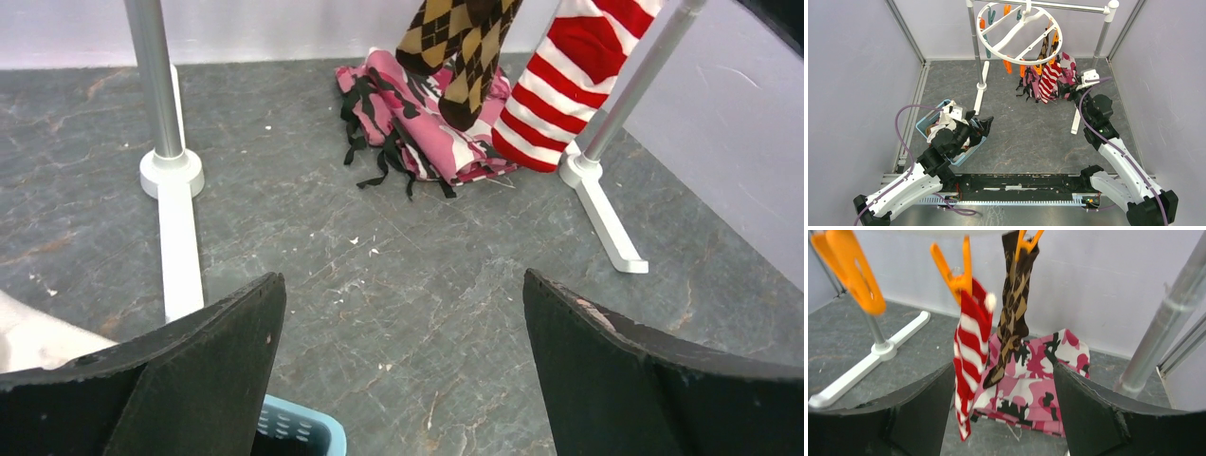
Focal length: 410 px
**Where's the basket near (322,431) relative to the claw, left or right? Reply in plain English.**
From the hand's current position, the basket near (322,431) is to the left.

